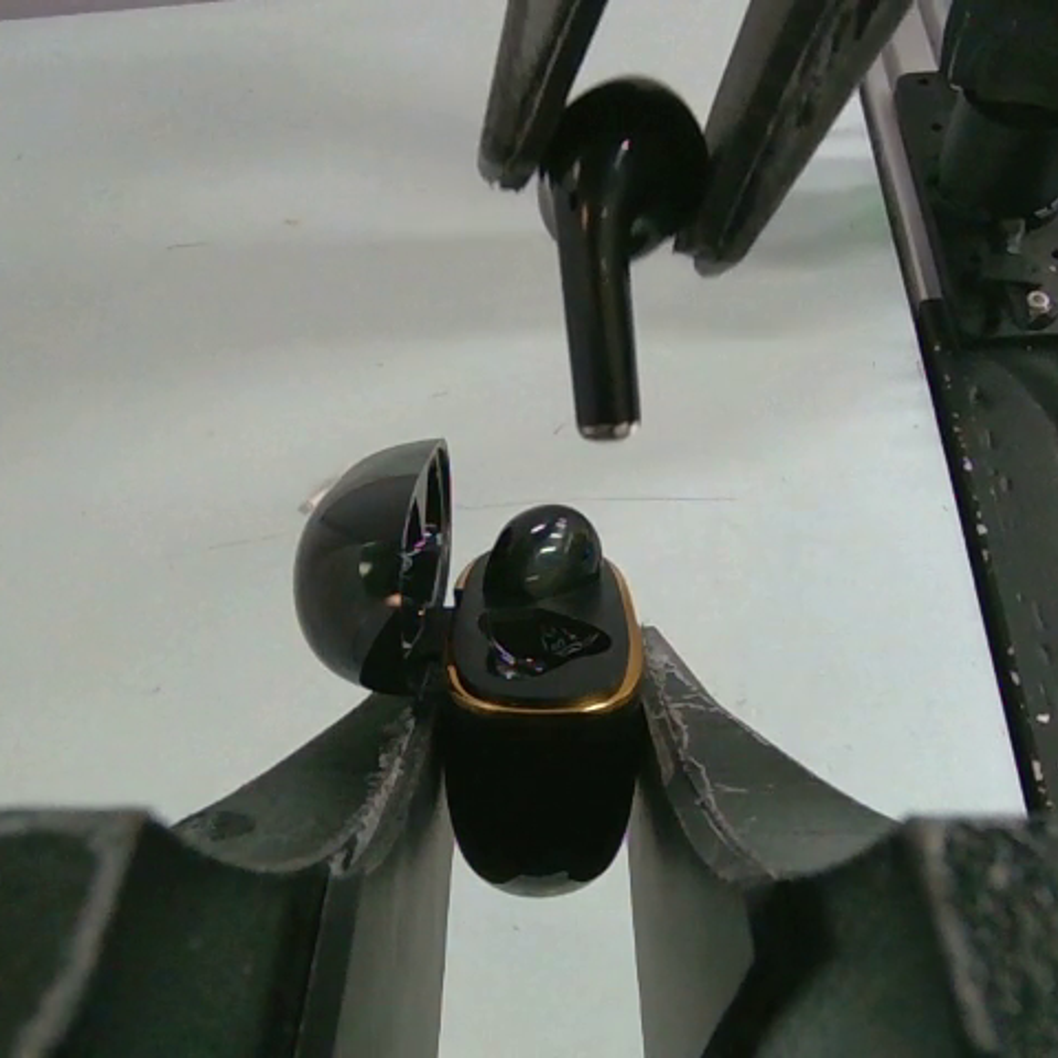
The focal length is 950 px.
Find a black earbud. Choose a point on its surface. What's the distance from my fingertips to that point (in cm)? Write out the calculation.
Where the fingertips would meet: at (549, 652), depth ≈ 14.9 cm
Black earbud: at (627, 153), depth ≈ 8.1 cm
Forward = object depth - fingertip depth = 8.1 - 14.9 = -6.8 cm
Right of the fingertips ≈ 0.7 cm
Down from the fingertips ≈ -5.1 cm
Total distance = √(forward² + right² + down²) = √((-6.8)² + 0.7² + (-5.1)²) = 8.5 cm
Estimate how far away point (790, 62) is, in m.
0.07
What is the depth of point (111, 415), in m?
0.48
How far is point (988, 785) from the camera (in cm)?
34.9
